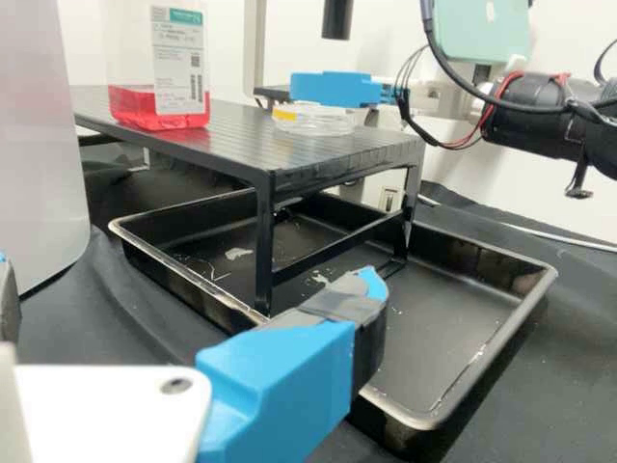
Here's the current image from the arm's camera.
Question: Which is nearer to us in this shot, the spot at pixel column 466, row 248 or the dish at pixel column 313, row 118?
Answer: Closer: the dish at pixel column 313, row 118

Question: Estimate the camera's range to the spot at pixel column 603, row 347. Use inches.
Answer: Estimated at 15.9 in.

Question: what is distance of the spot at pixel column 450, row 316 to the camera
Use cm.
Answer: Depth: 43.5 cm.

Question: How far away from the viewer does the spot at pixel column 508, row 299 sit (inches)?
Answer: I'd estimate 18.6 in.

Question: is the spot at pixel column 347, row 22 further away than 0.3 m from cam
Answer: yep

